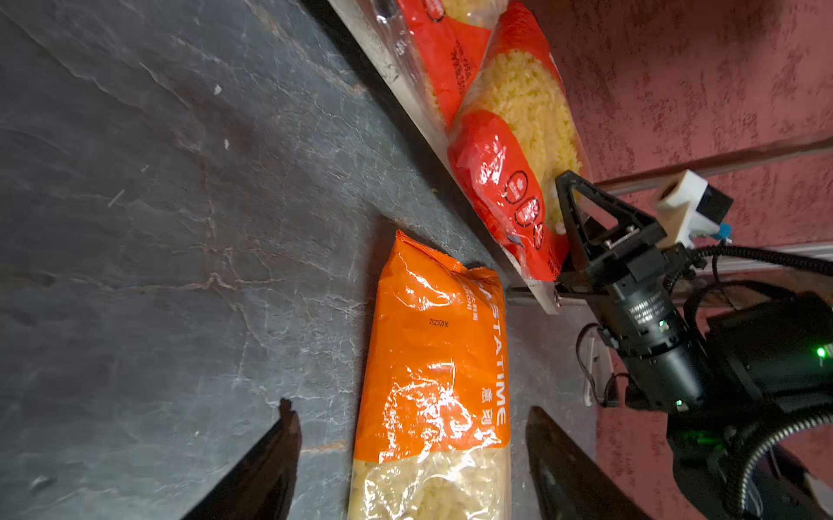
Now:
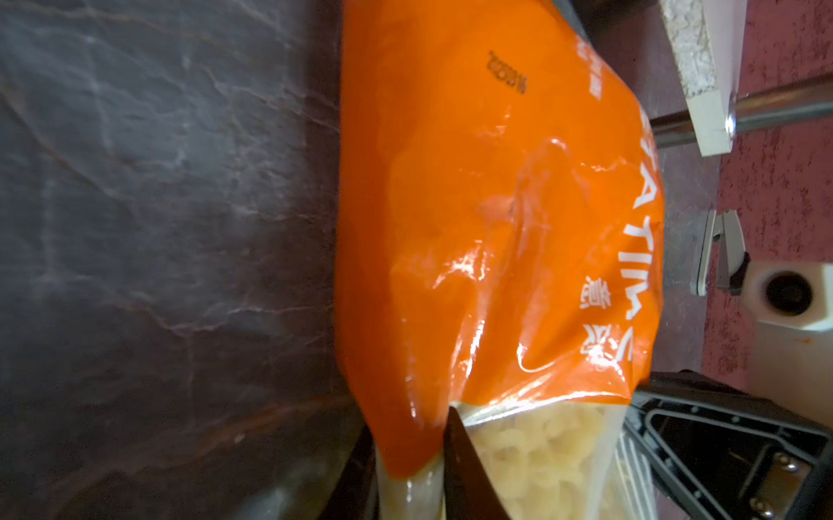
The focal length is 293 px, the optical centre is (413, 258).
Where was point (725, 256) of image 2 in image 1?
[600, 374]
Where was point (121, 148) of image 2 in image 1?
[269, 327]
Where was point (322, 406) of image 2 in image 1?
[319, 453]
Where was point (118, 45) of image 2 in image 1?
[276, 290]
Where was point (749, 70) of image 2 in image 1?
hidden
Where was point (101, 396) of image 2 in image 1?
[240, 432]
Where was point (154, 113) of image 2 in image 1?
[281, 312]
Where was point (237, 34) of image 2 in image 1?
[314, 278]
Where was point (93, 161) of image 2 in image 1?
[260, 333]
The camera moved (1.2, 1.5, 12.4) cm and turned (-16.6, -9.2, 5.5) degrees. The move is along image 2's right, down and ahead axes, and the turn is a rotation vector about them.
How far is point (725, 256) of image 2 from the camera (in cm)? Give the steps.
In image 1: (600, 374)
Lens distortion: small
Without the rotation = (600, 374) rotated by (16.6, 9.2, -5.5) degrees = (666, 271)
Parallax in x = 666 - 725 = -59 px
Pixels from centre = 666 - 413 = 253 px
Depth = (focal length · move right - pixels from centre · move ahead) / parallax = (293 · 1.2 - 253 · 12.4) / (-59) = (351.6 - 3137.2) / (-59) = -2785.6 / (-59) = 47.2 cm
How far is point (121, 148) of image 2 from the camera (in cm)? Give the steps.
In image 1: (269, 327)
Lens distortion: small
Without the rotation = (269, 327) rotated by (16.6, 9.2, -5.5) degrees = (330, 249)
Parallax in x = 330 - 121 = 209 px
Pixels from centre = 330 - 413 = -83 px
Depth = (focal length · move right - pixels from centre · move ahead) / parallax = (293 · 1.2 - (-83) · 12.4) / 209 = (351.6 - (-1029.2)) / 209 = 1380.8 / 209 = 6.6 cm
